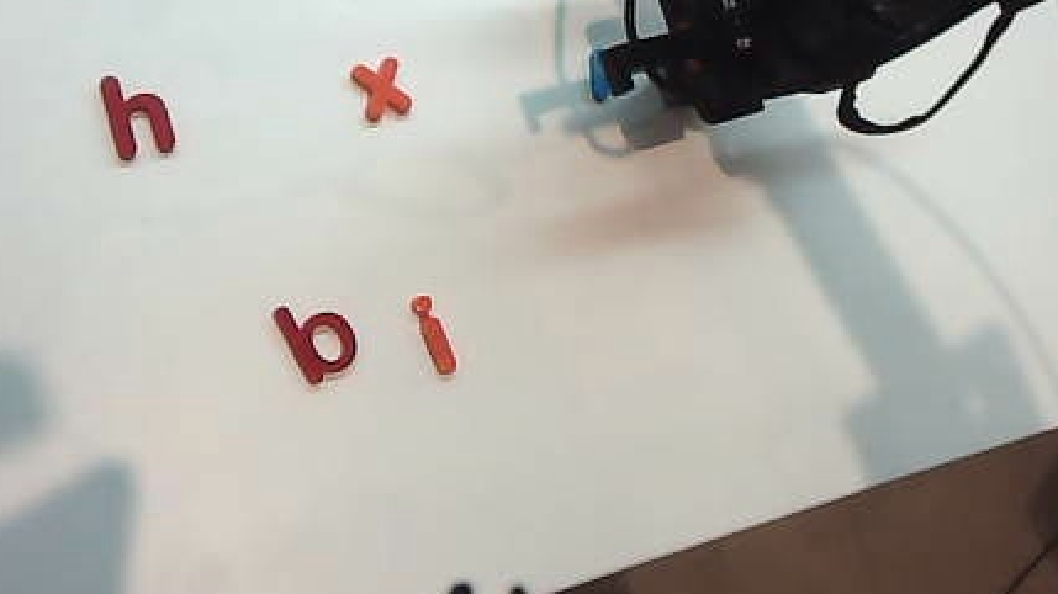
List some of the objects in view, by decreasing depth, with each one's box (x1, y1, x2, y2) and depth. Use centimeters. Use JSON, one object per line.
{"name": "red letter x", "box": [350, 57, 412, 123], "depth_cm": 46.1}
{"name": "red letter i", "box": [412, 296, 456, 375], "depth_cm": 44.3}
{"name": "red letter b", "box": [274, 306, 358, 387], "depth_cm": 42.3}

